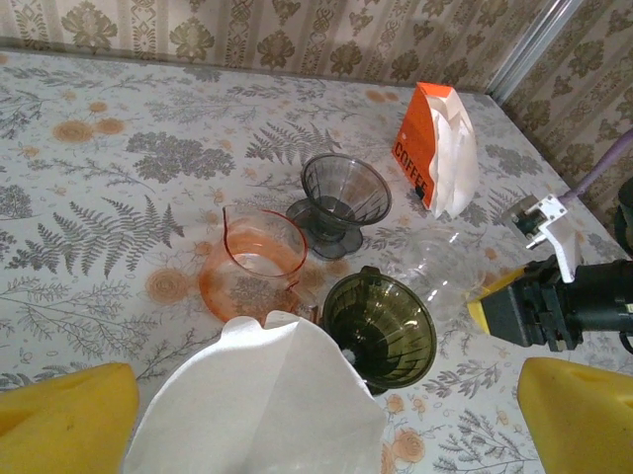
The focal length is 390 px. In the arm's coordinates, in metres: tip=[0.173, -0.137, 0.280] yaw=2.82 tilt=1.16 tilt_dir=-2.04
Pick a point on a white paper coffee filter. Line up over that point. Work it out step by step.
White paper coffee filter: at (257, 400)
Spot straight below the gripper: below the picture
Gap right in the picture ≈ 0.002 m
Gap up in the picture ≈ 0.026 m
Picture right, in the arm's axes = (cos(yaw), sin(yaw)) = (cos(2.82), sin(2.82)) = (-0.949, 0.316)
Picture up, in the arm's axes = (-sin(yaw), cos(yaw)) = (-0.316, -0.949)
Move = gap right · picture right + gap up · picture up = 0.002 · (-0.949, 0.316) + 0.026 · (-0.316, -0.949) = (-0.010, -0.024) m
Target = tip + move = (0.173, -0.137) + (-0.010, -0.024) = (0.163, -0.161) m
Length of the move = √((-0.010)² + (-0.024)²) = 0.026 m
Lined up before moving (within 0.02 m)? 0.026 ≥ 0.02, so no
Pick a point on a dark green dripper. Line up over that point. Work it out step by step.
Dark green dripper: at (381, 326)
Spot straight below the gripper: below the picture
Gap right in the picture ≈ 0.137 m
Gap up in the picture ≈ 0.142 m
Picture right, in the arm's axes = (cos(yaw), sin(yaw)) = (cos(2.82), sin(2.82)) = (-0.949, 0.316)
Picture up, in the arm's axes = (-sin(yaw), cos(yaw)) = (-0.316, -0.949)
Move = gap right · picture right + gap up · picture up = 0.137 · (-0.949, 0.316) + 0.142 · (-0.316, -0.949) = (-0.175, -0.091) m
Target = tip + move = (0.173, -0.137) + (-0.175, -0.091) = (-0.002, -0.228) m
Length of the move = √((-0.175)² + (-0.091)²) = 0.197 m
Lined up before moving (within 0.02 m)? 0.197 ≥ 0.02, so no
